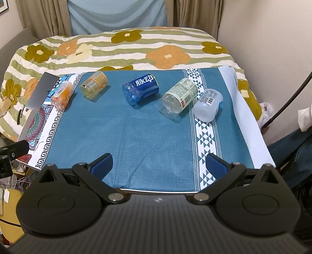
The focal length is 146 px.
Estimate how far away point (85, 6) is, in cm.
108.9
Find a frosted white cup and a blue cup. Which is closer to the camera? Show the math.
Frosted white cup: pixel (208, 104), depth ≈ 32.7 cm
Blue cup: pixel (140, 90), depth ≈ 36.6 cm
Depths: 32.7 < 36.6
Answer: frosted white cup
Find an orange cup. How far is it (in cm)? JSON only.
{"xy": [62, 95], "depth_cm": 37.7}
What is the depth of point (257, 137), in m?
0.269
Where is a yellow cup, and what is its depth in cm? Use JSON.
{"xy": [94, 85], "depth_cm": 39.5}
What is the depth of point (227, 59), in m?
0.803
